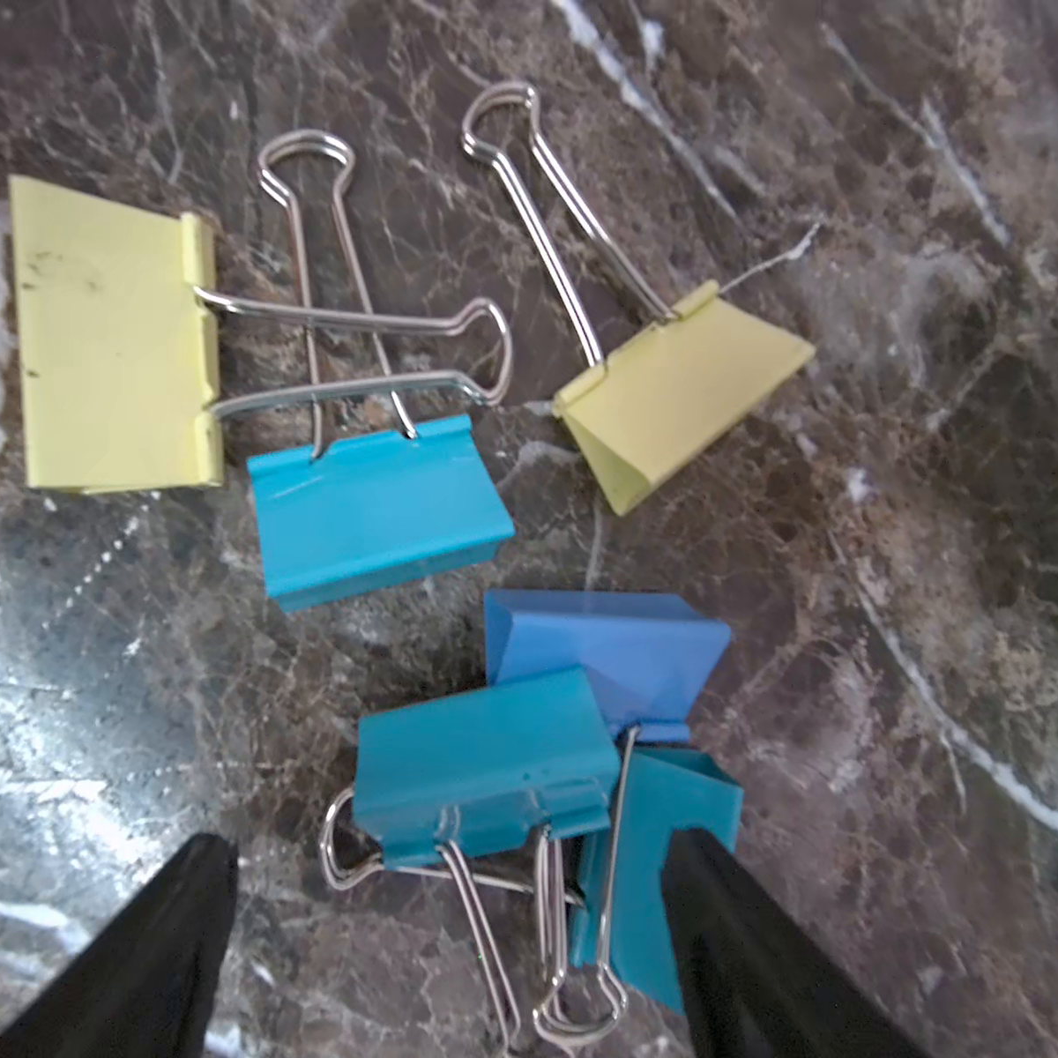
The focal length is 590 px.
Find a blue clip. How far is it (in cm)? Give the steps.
Location: (475, 765)
Edges: (354, 800), (610, 743)
Size in pixels = √((610 − 354)² + (800 − 743)²) = 262 px
Actual size ≈ 5.0 cm
Distance = focal length × actual size / size in pixels = 590 × 5.0 / 262 = 11.3 cm
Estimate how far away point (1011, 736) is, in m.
0.181
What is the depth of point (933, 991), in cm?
17.6
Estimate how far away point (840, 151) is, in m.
0.165
